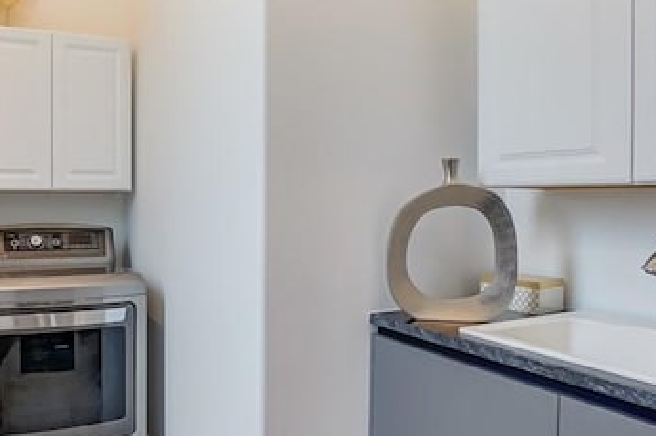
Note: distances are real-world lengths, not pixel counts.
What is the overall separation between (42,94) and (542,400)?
2.27 m

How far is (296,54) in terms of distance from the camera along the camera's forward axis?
1596mm

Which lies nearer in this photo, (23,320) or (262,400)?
(262,400)

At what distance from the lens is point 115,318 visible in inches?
84.3

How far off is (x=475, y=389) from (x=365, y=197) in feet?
1.98

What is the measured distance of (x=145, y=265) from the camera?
2573 millimetres

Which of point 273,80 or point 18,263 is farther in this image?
point 18,263

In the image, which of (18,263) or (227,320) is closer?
(227,320)

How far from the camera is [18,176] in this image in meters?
2.40

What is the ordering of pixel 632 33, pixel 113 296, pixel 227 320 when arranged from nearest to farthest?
pixel 632 33
pixel 227 320
pixel 113 296

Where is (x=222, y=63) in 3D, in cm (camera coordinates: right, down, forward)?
(-34, -49, 178)

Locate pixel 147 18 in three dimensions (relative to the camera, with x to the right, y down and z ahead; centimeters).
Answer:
(-83, -92, 251)

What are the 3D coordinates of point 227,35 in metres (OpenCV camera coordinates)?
(-0.32, -0.57, 1.74)

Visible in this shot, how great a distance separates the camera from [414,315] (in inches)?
68.1

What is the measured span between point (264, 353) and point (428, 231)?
72cm

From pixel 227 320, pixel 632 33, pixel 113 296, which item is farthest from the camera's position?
pixel 113 296

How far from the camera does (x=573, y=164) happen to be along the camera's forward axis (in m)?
1.63

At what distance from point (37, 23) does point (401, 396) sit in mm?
2449

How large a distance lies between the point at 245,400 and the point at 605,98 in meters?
1.23

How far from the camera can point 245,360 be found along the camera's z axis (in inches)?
64.6

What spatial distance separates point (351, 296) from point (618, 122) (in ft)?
2.63

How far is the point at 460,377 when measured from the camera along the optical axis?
1.52 meters

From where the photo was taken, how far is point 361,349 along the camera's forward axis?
5.78 feet
